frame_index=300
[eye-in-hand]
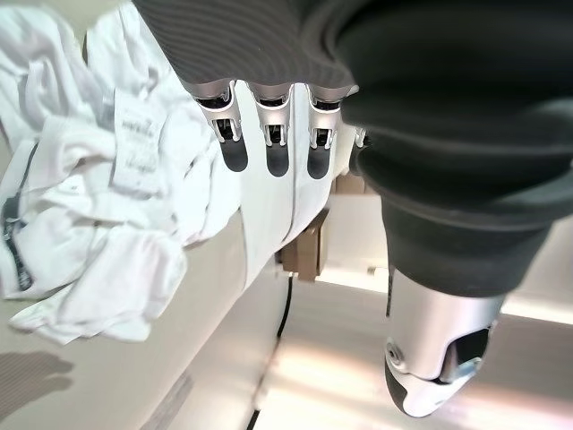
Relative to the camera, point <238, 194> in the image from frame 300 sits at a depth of 519 mm.
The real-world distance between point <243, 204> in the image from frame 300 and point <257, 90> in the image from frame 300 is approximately 521 mm.
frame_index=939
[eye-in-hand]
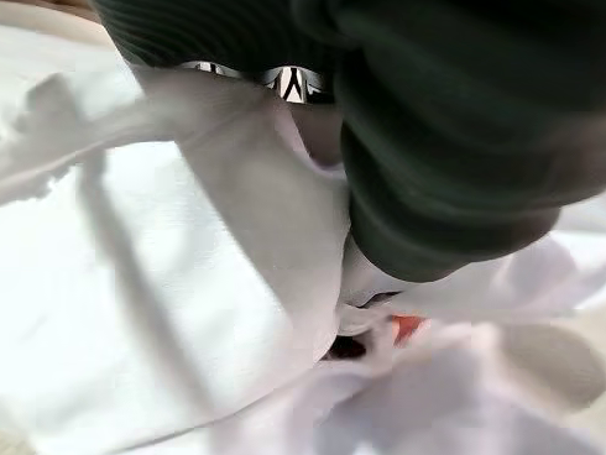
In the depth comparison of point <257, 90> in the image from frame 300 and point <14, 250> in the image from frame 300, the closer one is point <257, 90> in the image from frame 300.
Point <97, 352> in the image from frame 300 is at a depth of 343 mm.
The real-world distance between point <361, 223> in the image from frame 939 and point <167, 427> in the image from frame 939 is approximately 52 mm.
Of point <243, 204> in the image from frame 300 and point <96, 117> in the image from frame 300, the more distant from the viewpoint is point <243, 204> in the image from frame 300.
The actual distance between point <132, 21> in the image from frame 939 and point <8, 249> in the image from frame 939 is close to 45 mm.
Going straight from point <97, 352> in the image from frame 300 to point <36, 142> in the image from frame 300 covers 247 mm.
